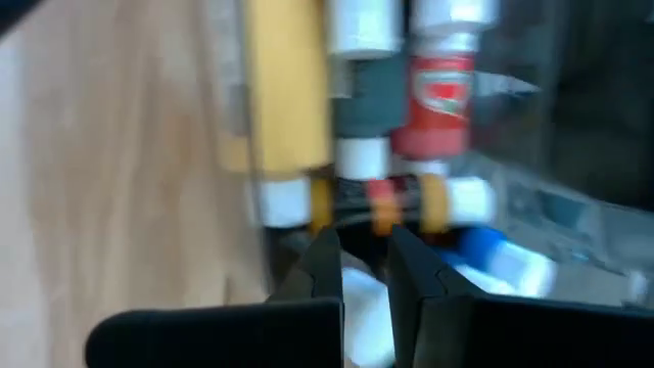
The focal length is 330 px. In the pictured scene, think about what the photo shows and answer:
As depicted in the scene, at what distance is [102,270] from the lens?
0.510ft

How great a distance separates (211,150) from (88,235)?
6.8 centimetres

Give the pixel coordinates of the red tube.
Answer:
(440, 92)

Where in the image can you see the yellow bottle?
(281, 92)

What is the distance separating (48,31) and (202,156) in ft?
0.253

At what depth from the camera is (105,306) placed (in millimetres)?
159

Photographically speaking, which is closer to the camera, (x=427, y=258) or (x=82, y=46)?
(x=427, y=258)

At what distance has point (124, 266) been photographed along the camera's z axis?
160 millimetres

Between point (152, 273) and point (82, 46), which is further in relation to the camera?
point (152, 273)

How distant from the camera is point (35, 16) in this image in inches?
5.02

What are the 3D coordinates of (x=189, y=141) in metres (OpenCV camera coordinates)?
(-0.070, -0.023, 0.167)

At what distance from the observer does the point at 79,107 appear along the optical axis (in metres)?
0.140

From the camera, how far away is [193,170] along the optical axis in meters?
0.170

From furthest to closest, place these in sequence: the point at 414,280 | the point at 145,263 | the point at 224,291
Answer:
the point at 224,291 > the point at 145,263 > the point at 414,280

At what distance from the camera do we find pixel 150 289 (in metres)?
0.169

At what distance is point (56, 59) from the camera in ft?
0.437

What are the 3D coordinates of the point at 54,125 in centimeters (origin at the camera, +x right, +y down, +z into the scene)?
(-11.4, -2.6, 13.7)

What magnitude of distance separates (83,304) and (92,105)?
0.301ft

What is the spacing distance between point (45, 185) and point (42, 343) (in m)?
0.072
